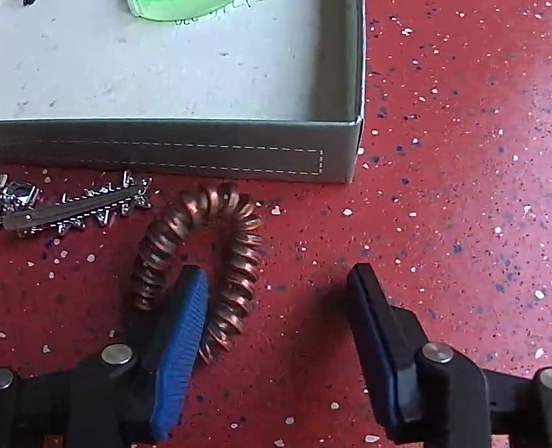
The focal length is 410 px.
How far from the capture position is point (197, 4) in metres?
0.176

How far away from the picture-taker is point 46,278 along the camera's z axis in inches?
5.54

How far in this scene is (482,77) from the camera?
0.532 ft

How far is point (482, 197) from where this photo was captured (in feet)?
0.461

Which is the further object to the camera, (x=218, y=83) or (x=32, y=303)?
(x=218, y=83)

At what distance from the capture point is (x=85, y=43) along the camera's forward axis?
0.606ft

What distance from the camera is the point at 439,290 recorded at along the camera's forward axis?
0.129m

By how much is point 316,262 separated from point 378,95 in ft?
0.253

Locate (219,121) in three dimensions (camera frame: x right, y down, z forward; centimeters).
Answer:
(-1.7, -3.0, 11.9)

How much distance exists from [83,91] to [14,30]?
0.100 m

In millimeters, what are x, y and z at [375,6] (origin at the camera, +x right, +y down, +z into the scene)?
(52, -111, 185)

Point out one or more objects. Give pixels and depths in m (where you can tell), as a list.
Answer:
- copper coil hair tie (200, 246)
- grey tray (153, 150): 0.138 m

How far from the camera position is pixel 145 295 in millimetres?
130

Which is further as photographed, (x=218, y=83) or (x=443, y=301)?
(x=218, y=83)

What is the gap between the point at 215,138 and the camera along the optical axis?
0.418 ft

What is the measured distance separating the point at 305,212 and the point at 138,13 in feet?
0.460

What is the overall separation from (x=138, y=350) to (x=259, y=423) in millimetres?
55

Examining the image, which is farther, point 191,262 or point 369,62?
point 369,62
